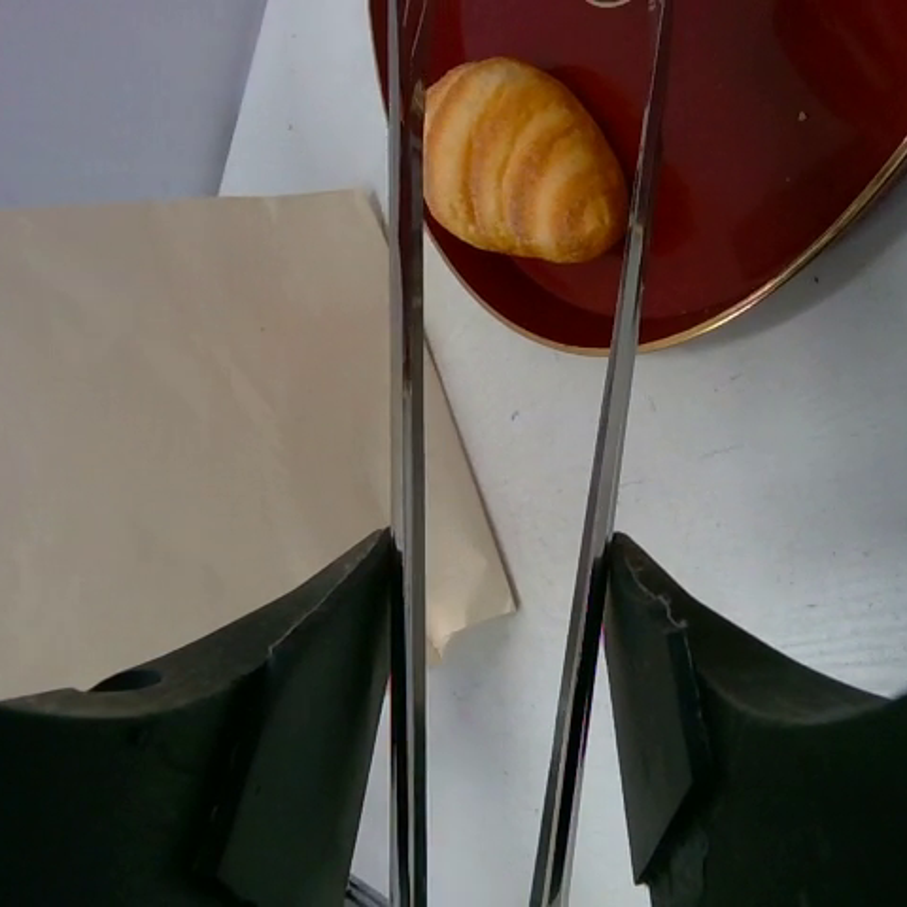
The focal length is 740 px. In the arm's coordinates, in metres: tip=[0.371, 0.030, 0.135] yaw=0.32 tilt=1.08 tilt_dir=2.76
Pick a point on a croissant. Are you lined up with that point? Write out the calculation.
Croissant: pixel (520, 157)
Going straight down, the gripper lands at: (849, 457)
Error right in the picture ≈ -0.111 m
Error up in the picture ≈ 0.087 m
Picture right, in the arm's axes = (cos(yaw), sin(yaw)) = (cos(0.32), sin(0.32)) = (0.949, 0.315)
Picture up, in the arm's axes = (-sin(yaw), cos(yaw)) = (-0.315, 0.949)
Move = error right × picture right + error up × picture up = -0.111 × (0.949, 0.315) + 0.087 × (-0.315, 0.949) = (-0.133, 0.048) m
New position = tip + move = (0.371, 0.030) + (-0.133, 0.048) = (0.238, 0.078) m
Distance to move = √((-0.133)² + 0.048²) = 0.141 m
Lined up (within 0.02 m)? 0.141 ≥ 0.02, so no
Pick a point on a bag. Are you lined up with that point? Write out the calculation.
Bag: pixel (136, 435)
Going straight down, the gripper lands at: (849, 457)
Error right in the picture ≈ -0.246 m
Error up in the picture ≈ -0.023 m, after correcting for the viewing angle (in raw pixels, the point is above the landing spot)
Picture right, in the arm's axes = (cos(yaw), sin(yaw)) = (cos(0.32), sin(0.32)) = (0.949, 0.315)
Picture up, in the arm's axes = (-sin(yaw), cos(yaw)) = (-0.315, 0.949)
Move = error right × picture right + error up × picture up = -0.246 × (0.949, 0.315) + (-0.023) × (-0.315, 0.949) = (-0.226, -0.099) m
New position = tip + move = (0.371, 0.030) + (-0.226, -0.099) = (0.145, -0.069) m
Distance to move = √((-0.226)² + (-0.099)²) = 0.247 m
Lined up (within 0.02 m)? 0.247 ≥ 0.02, so no
